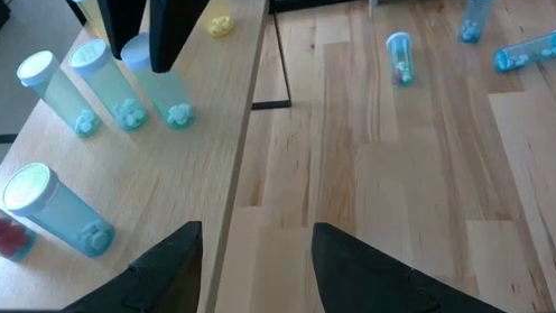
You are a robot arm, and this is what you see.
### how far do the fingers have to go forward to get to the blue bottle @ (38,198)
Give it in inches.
The axial distance from the jaws to the blue bottle @ (38,198) is 2.1 inches.

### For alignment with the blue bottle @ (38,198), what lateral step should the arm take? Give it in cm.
For the fingers to line up with the blue bottle @ (38,198), the hand should shift 9.7 centimetres to the left.

